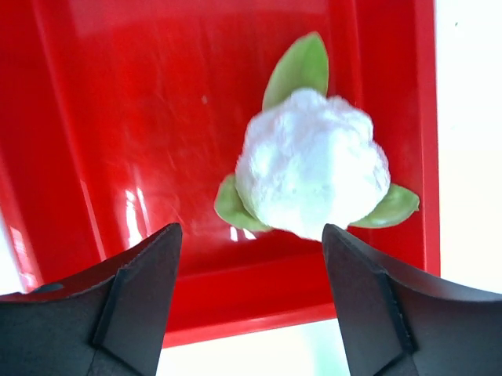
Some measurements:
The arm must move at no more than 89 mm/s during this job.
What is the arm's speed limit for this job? The arm's speed limit is 89 mm/s.
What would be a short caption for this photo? Cauliflower in a red tray below a gripper
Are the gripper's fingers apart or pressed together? The gripper's fingers are apart.
What's the left-right separation from the fingertips to the red tray seen at (118, 102)? Measure in cm. Roughly is fine. In the left-right direction, the red tray seen at (118, 102) is displaced from the claw by 11 centimetres left.
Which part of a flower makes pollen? The anther
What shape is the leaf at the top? It is an oval that narrows to a tip.
